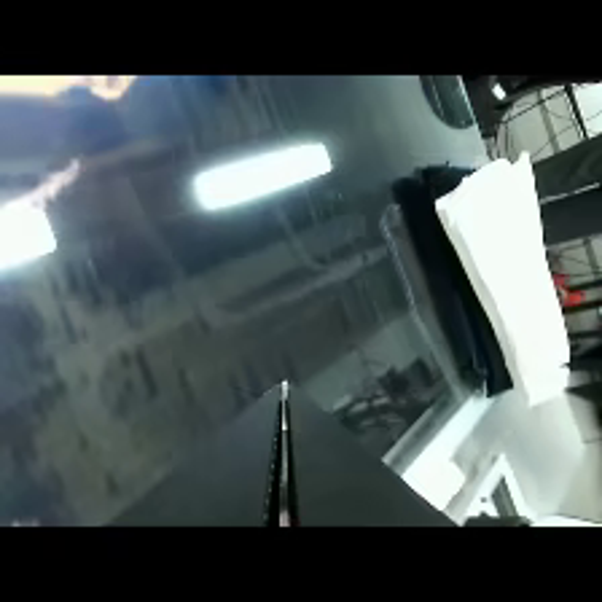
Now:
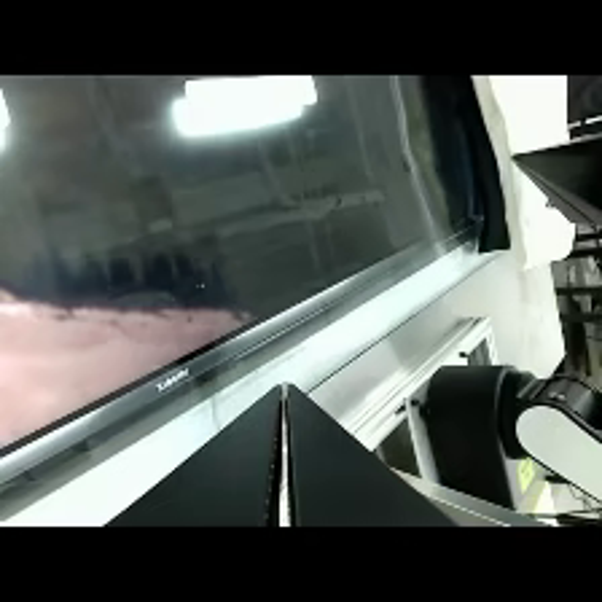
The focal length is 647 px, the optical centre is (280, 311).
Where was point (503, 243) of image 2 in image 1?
[507, 383]
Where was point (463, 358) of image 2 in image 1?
[484, 503]
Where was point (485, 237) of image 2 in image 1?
[491, 382]
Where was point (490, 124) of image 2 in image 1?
[479, 296]
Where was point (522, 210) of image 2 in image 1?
[518, 359]
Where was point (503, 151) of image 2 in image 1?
[494, 315]
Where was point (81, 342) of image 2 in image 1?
out of view
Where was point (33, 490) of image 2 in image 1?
out of view
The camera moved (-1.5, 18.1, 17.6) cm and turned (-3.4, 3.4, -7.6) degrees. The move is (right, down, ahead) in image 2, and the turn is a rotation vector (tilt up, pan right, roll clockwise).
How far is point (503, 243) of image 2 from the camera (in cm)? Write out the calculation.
In image 1: (507, 383)
Lens distortion: small
Corrected for the turn = (507, 383) rotated by (3.4, -3.4, 7.6) degrees = (455, 370)
Parallax in y = 370 − 243 = 127 px
Pixels from centre = 370 − 311 = 59 px
Depth = (focal length × move down − pixels from centre × move ahead) ÷ parallax = (647 × 18.1 − 59 × 17.6) ÷ 127 = (11710.7 − 1038.4) ÷ 127 = 10672.3 ÷ 127 = 84.0 cm
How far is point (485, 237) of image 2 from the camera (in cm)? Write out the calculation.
In image 1: (491, 382)
Lens distortion: small
Corrected for the turn = (491, 382) rotated by (3.4, -3.4, 7.6) degrees = (440, 367)
Parallax in y = 367 − 237 = 130 px
Pixels from centre = 367 − 311 = 56 px
Depth = (focal length × move down − pixels from centre × move ahead) ÷ parallax = (647 × 18.1 − 56 × 17.6) ÷ 130 = (11710.7 − 985.6) ÷ 130 = 10725.1 ÷ 130 = 82.5 cm
